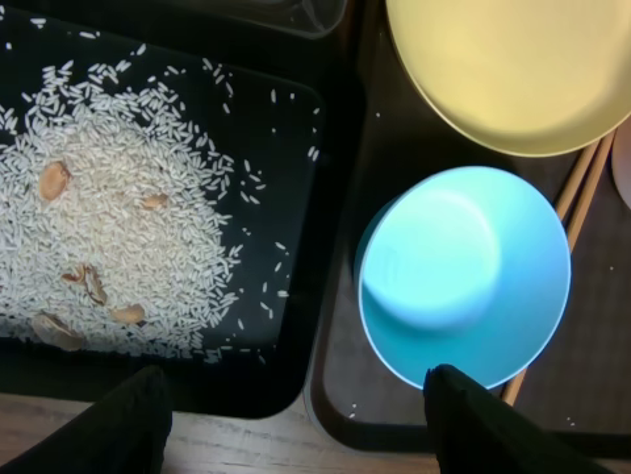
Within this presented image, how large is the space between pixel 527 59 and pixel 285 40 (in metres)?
0.16

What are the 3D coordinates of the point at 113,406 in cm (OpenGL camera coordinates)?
(-3.7, -3.1, -7.5)

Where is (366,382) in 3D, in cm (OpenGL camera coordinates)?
(3.2, -9.2, -27.1)

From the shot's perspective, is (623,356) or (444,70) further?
(623,356)

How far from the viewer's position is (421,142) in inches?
10.18

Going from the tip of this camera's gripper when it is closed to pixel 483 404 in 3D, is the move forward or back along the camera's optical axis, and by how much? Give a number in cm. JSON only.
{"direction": "back", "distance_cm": 2.0}

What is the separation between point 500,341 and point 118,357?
0.724ft

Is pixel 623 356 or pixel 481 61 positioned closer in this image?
pixel 481 61

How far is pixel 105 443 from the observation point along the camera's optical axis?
0.07 metres

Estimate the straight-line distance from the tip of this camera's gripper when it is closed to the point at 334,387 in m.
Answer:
0.18

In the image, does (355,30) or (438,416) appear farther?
(355,30)

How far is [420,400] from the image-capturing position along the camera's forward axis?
28.2 cm

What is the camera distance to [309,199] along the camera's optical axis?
249 mm

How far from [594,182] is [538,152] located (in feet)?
0.20

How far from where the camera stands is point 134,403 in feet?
0.27

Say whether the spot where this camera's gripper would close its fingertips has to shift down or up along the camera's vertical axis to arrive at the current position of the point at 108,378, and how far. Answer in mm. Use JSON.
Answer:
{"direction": "down", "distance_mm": 40}

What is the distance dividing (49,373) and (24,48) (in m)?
0.16

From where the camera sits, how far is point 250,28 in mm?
195

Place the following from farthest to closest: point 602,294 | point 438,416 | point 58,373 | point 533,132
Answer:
point 602,294 → point 533,132 → point 58,373 → point 438,416

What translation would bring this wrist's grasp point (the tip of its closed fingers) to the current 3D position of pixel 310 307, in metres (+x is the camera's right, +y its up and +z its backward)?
(0.003, -0.004, -0.139)

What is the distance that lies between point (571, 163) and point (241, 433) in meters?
0.27

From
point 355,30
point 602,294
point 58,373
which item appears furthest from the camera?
point 602,294

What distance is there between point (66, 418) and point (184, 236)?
12.7cm

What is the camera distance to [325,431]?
25.6 centimetres

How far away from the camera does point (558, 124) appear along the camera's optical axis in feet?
0.89

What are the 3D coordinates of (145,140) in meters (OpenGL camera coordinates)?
(-0.091, 0.052, -0.223)

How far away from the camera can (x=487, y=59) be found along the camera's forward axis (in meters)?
0.26
